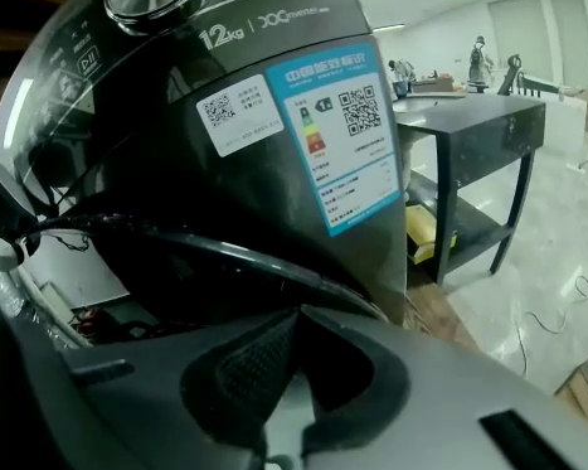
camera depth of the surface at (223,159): 9.5 centimetres
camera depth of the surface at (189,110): 8.0 centimetres
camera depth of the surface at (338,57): 7.7 centimetres
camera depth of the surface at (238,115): 8.5 centimetres
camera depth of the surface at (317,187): 11.2 centimetres
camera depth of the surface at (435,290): 59.1 centimetres
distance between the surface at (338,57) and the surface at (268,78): 4.1 centimetres
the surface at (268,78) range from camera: 7.8 centimetres
